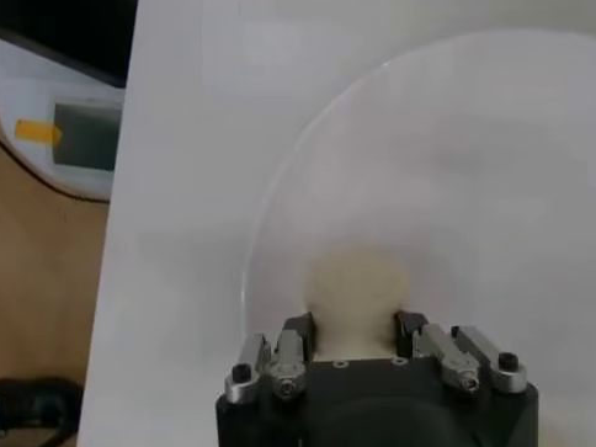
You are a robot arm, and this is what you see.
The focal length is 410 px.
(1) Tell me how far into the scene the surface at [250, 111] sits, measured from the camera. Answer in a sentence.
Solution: The depth of the surface at [250, 111] is 26.4 centimeters.
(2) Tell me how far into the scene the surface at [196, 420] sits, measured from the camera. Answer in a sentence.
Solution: The depth of the surface at [196, 420] is 25.6 centimeters.
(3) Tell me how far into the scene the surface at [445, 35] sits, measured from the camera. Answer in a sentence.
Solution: The depth of the surface at [445, 35] is 25.4 centimeters.
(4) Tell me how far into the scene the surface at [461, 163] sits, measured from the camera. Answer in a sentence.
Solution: The depth of the surface at [461, 163] is 23.9 centimeters.
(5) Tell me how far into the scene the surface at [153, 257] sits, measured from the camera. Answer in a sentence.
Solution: The depth of the surface at [153, 257] is 26.5 centimeters.
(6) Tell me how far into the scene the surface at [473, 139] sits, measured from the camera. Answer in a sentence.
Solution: The depth of the surface at [473, 139] is 23.7 centimeters.
